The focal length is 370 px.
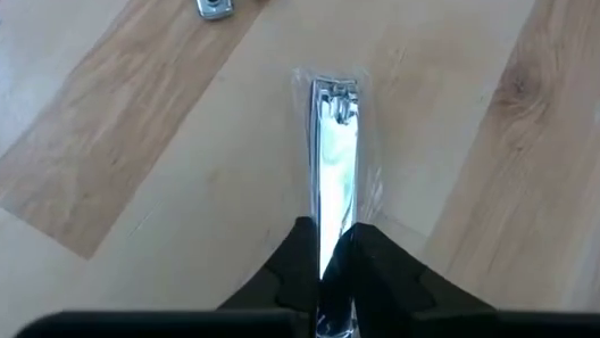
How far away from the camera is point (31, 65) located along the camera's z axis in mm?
122

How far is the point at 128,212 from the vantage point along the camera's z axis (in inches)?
4.29

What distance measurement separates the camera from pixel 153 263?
0.10 meters

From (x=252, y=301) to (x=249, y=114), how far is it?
6.9 cm

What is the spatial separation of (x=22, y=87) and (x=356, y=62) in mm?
110

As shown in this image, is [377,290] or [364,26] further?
[364,26]

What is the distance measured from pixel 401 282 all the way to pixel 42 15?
0.473 feet

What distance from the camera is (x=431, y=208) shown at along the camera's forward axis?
10.9cm

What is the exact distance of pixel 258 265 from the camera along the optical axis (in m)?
0.10

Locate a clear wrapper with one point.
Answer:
(333, 148)

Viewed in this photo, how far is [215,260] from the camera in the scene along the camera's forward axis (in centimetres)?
10.5

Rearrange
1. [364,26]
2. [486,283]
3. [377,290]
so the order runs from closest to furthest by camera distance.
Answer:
[377,290] → [486,283] → [364,26]

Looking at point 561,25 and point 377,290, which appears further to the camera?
point 561,25

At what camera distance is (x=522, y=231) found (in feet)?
0.35

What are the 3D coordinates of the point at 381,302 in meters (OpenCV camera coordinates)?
(0.016, 0.026, 0.071)

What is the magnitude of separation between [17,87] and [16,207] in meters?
0.04

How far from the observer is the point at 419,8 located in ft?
0.42

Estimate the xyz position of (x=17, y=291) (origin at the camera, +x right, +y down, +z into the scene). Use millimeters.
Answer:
(-79, 34, 103)
